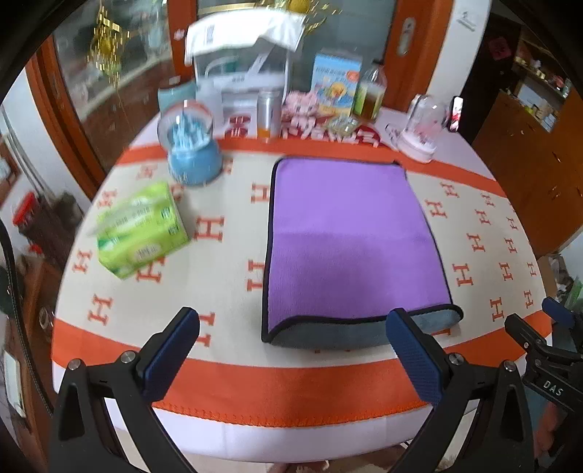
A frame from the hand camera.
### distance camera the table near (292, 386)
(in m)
0.225 m

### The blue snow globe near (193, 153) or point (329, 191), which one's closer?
the blue snow globe near (193, 153)

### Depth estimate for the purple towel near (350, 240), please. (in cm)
32.8 cm

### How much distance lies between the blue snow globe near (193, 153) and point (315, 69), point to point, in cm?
40.3 cm

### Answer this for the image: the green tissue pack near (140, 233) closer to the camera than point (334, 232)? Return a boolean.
true

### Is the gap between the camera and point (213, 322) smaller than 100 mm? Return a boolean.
false

